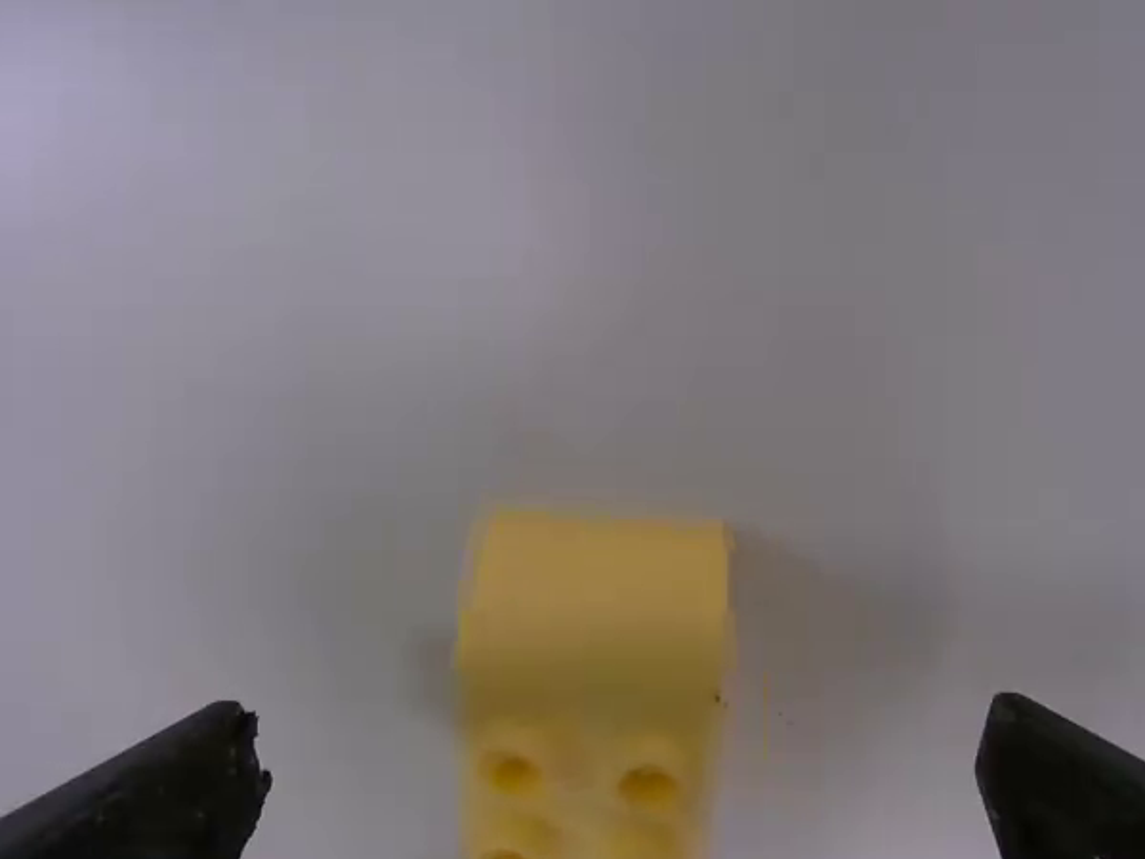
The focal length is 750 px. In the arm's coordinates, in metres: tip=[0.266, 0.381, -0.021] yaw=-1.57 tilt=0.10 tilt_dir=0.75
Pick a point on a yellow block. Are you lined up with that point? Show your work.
Yellow block: at (594, 669)
Spot straight below the gripper: (618, 741)
Offset right in the image ~ -0.003 m
Offset up in the image ~ 0.016 m
Image right, in the arm's axes = (cos(yaw), sin(yaw)) = (cos(-1.57), sin(-1.57)) = (0.001, -1.000)
Image up, in the arm's axes = (-sin(yaw), cos(yaw)) = (1.000, 0.001)
Move = offset right * image right + offset up * image up = -0.003 * (0.001, -1.000) + 0.016 * (1.000, 0.001) = (0.016, 0.003) m
New position = tip + move = (0.266, 0.381) + (0.016, 0.003) = (0.282, 0.384) m
Length of the move = sqrt(0.016**2 + 0.003**2) = 0.016 m
Lined up (within 0.02 m)? 0.016 < 0.02, so yes
